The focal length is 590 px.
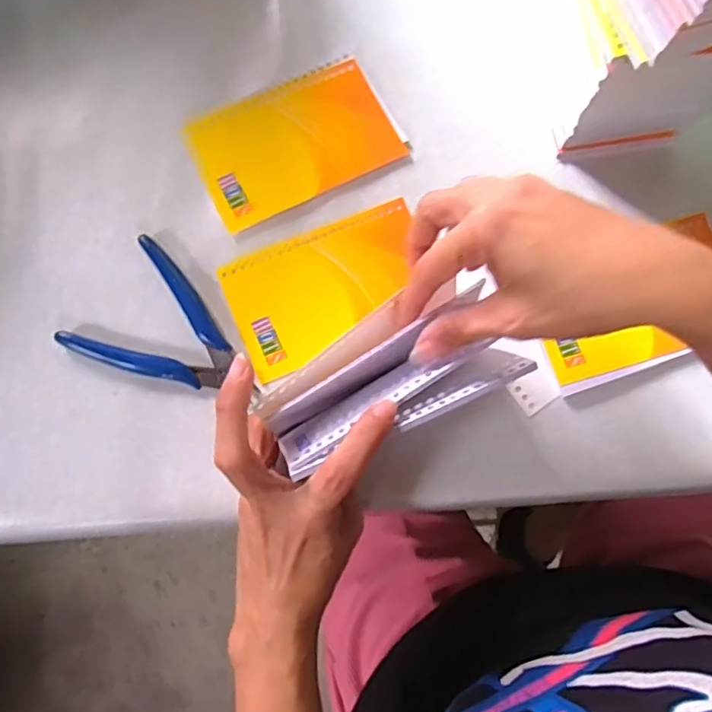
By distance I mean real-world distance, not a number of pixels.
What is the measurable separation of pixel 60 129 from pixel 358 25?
0.705 ft

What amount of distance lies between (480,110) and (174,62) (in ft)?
0.709

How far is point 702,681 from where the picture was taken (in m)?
0.237

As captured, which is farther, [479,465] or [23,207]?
[23,207]

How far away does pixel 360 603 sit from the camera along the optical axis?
1.566ft

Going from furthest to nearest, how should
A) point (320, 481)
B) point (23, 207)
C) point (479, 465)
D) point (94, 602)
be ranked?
point (94, 602) → point (23, 207) → point (479, 465) → point (320, 481)

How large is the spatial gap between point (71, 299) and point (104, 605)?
841mm

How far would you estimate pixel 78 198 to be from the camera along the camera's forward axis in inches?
15.26

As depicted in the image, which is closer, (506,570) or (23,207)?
(23,207)

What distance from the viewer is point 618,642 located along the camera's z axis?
0.307 metres

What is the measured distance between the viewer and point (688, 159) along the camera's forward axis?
0.392 m

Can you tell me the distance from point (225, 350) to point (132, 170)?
0.141 metres

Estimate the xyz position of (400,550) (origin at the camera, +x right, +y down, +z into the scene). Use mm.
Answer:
(37, 159, 487)

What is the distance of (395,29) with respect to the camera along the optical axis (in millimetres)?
411

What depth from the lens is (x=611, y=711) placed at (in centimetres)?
24.4

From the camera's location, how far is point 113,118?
1.326 ft

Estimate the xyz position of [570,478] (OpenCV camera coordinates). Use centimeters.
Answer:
(12.3, 7.0, 34.0)

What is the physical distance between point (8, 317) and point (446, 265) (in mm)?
278

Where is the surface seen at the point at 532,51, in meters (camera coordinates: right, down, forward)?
(0.116, -0.200, 0.390)

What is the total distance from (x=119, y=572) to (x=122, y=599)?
0.154 feet

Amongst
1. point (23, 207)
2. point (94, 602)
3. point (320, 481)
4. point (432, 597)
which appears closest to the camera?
point (320, 481)

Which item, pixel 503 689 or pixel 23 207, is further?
pixel 23 207

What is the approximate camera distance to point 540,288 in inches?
9.39
